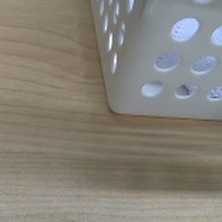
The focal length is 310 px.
### Is point (x=10, y=93) nearer to the point the photo was taken from than the basket at (x=215, y=36)? Format: JSON
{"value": false}

### In terms of distance from the camera, does point (x=148, y=17) exceed point (x=63, y=136)? Format: JSON
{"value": false}

### How far is point (x=83, y=64) located from the basket at (x=215, y=36), in inches? Format: JSON
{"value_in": 2.9}

### Point (x=148, y=17) is how far from point (x=136, y=91), in inches? Format: JSON
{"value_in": 1.5}

### How much distance separates the camera from point (x=136, y=91), in inches? Format: JSON
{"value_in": 5.4}

### Measure how far point (x=192, y=60) and point (x=63, y=136) are from each other. Measure in inches. Format: JSON
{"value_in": 2.4}

### distance camera point (x=83, y=64)
Measure in inches. Format: JSON
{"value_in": 6.7}

